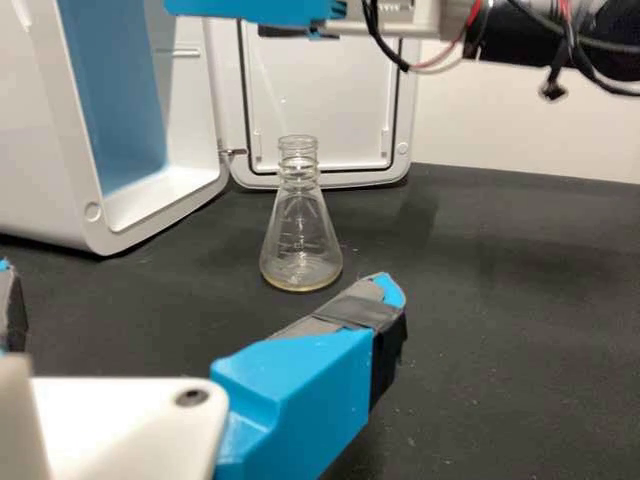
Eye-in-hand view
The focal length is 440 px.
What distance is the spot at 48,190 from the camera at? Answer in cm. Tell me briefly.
The spot at 48,190 is at a depth of 42.7 cm.

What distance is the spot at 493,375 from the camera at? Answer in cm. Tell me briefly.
The spot at 493,375 is at a depth of 31.5 cm.

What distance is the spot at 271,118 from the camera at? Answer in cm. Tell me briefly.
The spot at 271,118 is at a depth of 63.3 cm.

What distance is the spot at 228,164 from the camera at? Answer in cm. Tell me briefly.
The spot at 228,164 is at a depth of 64.8 cm.

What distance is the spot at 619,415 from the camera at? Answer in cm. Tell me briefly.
The spot at 619,415 is at a depth of 28.3 cm.

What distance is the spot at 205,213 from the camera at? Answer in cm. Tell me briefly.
The spot at 205,213 is at a depth of 58.5 cm.

